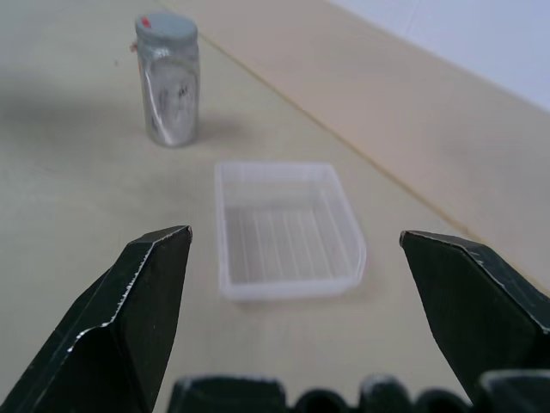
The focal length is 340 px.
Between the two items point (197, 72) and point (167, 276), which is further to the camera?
point (197, 72)

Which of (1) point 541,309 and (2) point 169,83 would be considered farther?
(2) point 169,83

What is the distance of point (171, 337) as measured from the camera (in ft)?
0.270

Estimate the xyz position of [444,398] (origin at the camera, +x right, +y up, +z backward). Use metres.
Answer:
(0.025, -0.028, -0.048)

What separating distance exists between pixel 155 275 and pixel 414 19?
0.724 m

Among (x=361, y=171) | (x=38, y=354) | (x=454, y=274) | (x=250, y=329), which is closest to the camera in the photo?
(x=38, y=354)

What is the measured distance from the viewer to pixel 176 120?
1.047ft

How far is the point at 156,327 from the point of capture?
7.3 centimetres

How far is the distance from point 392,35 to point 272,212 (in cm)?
59.1

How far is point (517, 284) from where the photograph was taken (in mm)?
64

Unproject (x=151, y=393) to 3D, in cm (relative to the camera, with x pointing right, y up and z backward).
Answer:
(-2.5, -3.9, -6.9)

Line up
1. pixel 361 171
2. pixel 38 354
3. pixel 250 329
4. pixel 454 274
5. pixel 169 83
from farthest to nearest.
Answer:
pixel 361 171 > pixel 169 83 > pixel 250 329 > pixel 454 274 > pixel 38 354

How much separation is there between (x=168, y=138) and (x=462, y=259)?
306 mm

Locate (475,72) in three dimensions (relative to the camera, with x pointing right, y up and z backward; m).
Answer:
(0.355, 0.232, -0.581)

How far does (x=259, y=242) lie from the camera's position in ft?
0.915

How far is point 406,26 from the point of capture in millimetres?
640

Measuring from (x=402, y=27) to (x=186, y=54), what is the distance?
53.2 cm

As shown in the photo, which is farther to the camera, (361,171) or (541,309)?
(361,171)

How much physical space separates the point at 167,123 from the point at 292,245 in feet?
0.536

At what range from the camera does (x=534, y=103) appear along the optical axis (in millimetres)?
533

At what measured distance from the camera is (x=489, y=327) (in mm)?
66

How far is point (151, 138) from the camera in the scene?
0.343m
